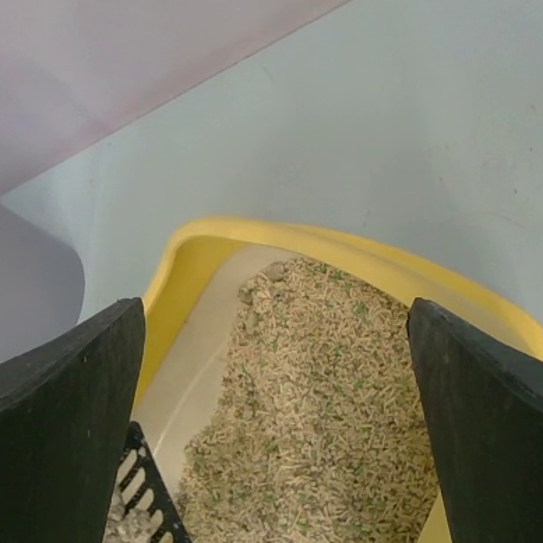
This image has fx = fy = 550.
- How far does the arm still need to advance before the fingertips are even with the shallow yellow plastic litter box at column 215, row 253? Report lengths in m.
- 0.159 m.
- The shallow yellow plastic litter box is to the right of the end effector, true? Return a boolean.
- False
